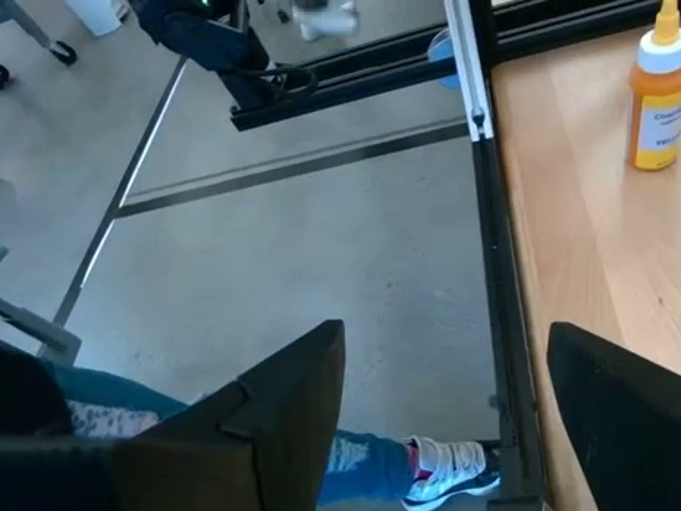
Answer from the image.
The forward offset of the orange bottle from the gripper's fingertips along the tool axis is 22.0cm.
For alignment with the orange bottle, the direction of travel is right.
